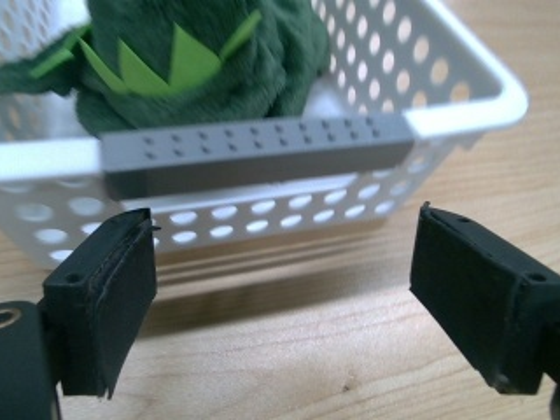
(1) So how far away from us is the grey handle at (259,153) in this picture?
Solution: Approximately 10 cm
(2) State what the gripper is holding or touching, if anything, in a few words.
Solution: Nothing; the gripper is open and empty.
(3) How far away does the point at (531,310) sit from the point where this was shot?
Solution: Approximately 7 cm
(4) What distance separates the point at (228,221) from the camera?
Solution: Approximately 15 cm
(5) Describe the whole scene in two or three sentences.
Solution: A white plastic basket with round holes and a grey handle sits on a light wood-grain surface. Inside it is a fuzzy dark green item with bright green pointed pieces. Two black gripper fingers reach in from the lower left and lower right.
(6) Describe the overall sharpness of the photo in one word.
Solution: Blurry
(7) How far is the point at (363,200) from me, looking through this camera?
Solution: Approximately 16 cm
